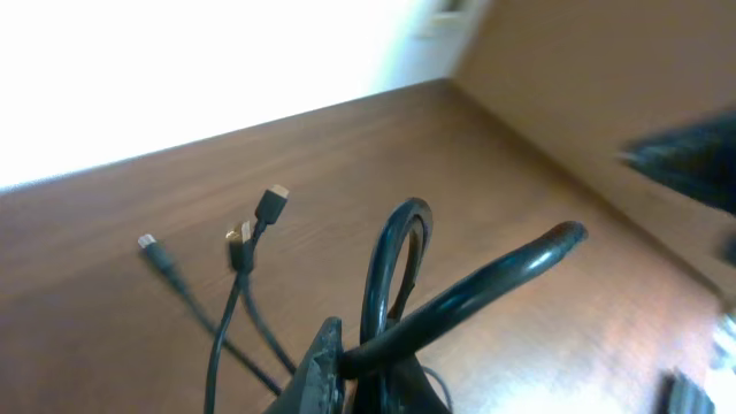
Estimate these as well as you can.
the spot at x=27, y=305 camera depth: 372 millimetres
the spot at x=419, y=299 depth: 525 millimetres
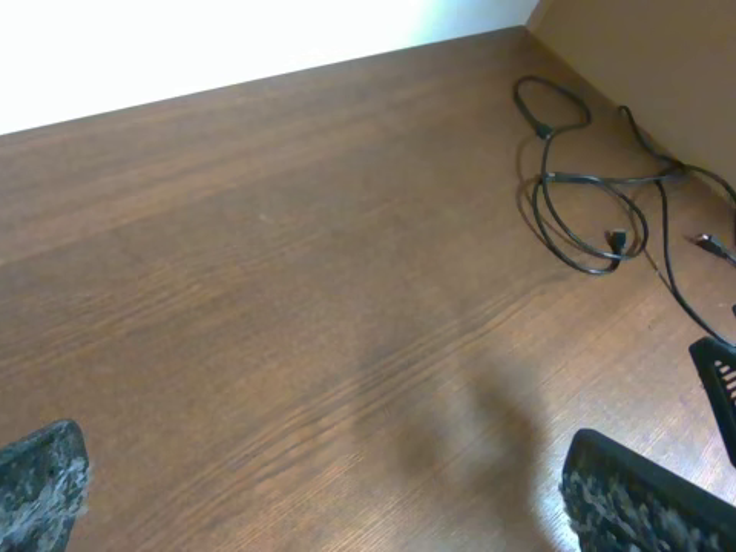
the spot at x=571, y=129 camera depth: 805 millimetres
the spot at x=52, y=285 depth: 401 millimetres
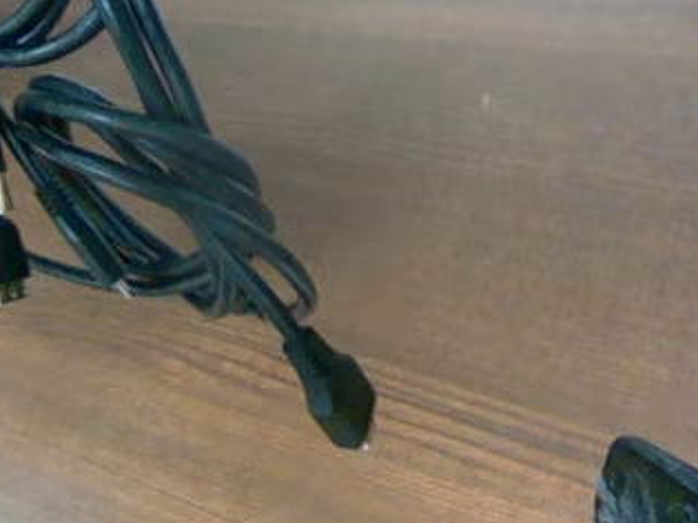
the spot at x=213, y=165 camera depth: 185 millimetres
the spot at x=40, y=289 depth: 476 millimetres
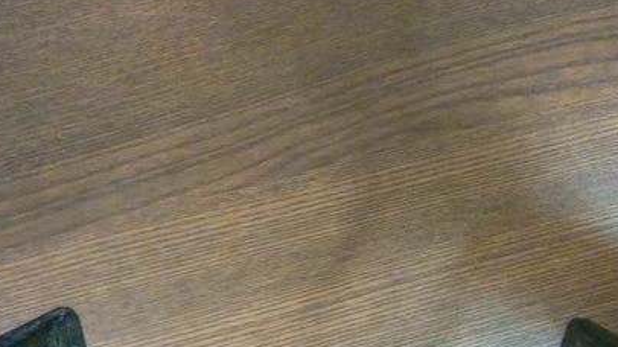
the spot at x=480, y=41 camera depth: 240 millimetres
the spot at x=70, y=291 depth: 228 millimetres
